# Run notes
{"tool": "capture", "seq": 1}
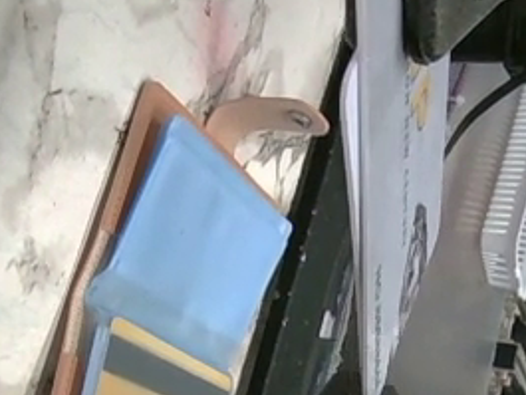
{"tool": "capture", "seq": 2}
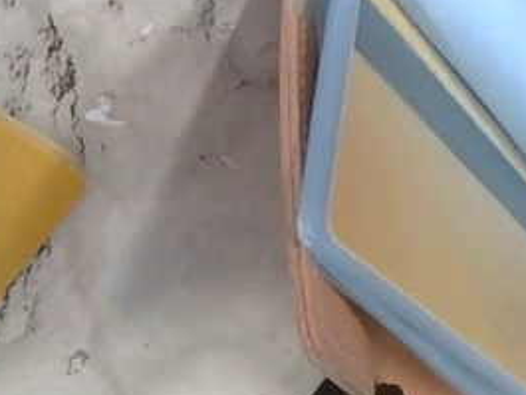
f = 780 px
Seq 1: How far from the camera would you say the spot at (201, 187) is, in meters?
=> 0.301 metres
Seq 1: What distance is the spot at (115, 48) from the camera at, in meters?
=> 0.279 metres
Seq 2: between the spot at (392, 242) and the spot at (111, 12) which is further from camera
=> the spot at (111, 12)
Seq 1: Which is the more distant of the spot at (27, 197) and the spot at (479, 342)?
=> the spot at (479, 342)
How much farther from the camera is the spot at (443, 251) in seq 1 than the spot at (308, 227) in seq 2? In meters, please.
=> 0.534 metres
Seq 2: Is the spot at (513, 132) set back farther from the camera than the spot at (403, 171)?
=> yes
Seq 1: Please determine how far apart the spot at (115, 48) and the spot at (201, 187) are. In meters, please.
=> 0.057 metres
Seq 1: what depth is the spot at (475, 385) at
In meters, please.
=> 0.778 metres
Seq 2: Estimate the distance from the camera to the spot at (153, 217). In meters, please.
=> 0.157 metres
